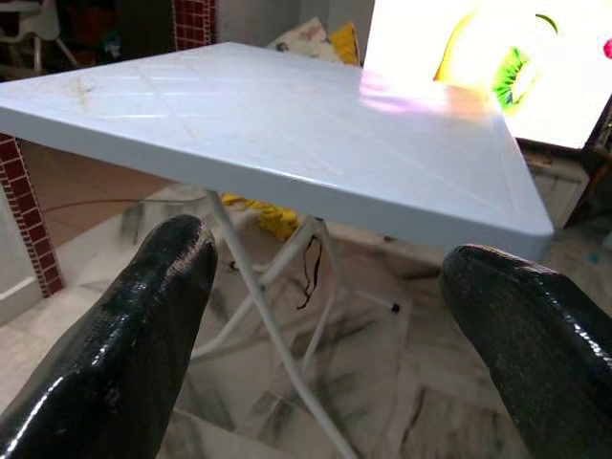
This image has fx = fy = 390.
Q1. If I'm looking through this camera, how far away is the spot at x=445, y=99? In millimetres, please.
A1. 821 mm

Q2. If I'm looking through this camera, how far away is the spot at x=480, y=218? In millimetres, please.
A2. 381 mm

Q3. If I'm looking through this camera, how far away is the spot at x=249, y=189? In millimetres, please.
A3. 440 mm

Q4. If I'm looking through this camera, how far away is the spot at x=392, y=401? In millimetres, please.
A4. 1006 mm

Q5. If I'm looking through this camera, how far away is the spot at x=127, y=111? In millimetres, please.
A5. 543 mm

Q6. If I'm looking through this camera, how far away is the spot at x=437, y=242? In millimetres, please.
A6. 400 mm

